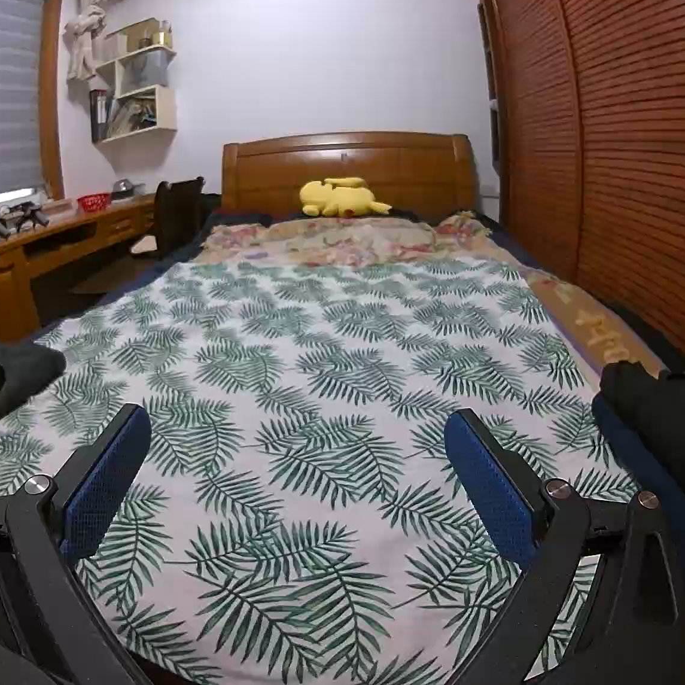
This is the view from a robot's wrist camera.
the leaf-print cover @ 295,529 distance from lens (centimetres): 31.9
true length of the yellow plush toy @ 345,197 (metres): 0.380
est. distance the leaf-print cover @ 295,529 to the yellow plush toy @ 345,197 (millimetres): 1676
